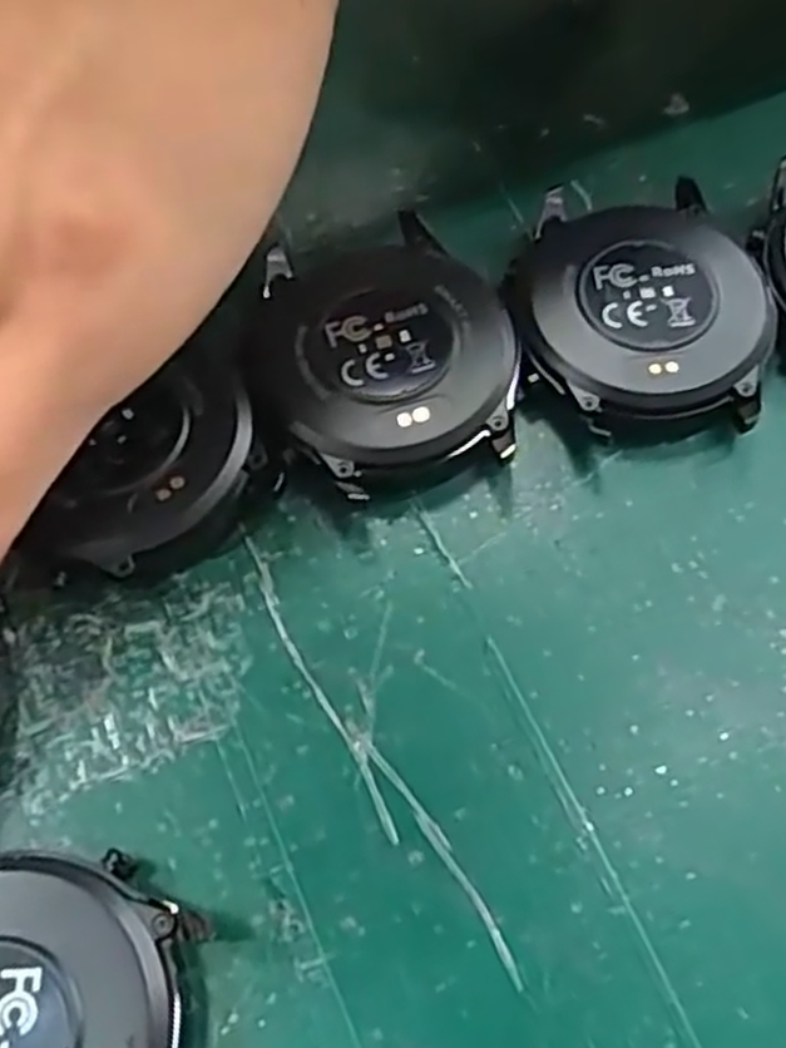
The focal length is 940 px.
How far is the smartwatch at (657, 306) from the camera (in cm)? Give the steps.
Edges: (508, 308), (777, 308)
Real span: about 4.8 cm
Span in the image = 777 - 508 = 269 px
Depth = focal length * real span / span in the image = 940 * 4.8 / 269 = 16.8 cm
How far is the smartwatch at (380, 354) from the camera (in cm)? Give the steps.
Edges: (400, 213), (398, 491)
Real span: about 4.8 cm
Span in the image = sqrt((400 - 398)^2 + (491 - 213)^2) = 278 px
Depth = focal length * real span / span in the image = 940 * 4.8 / 278 = 16.2 cm
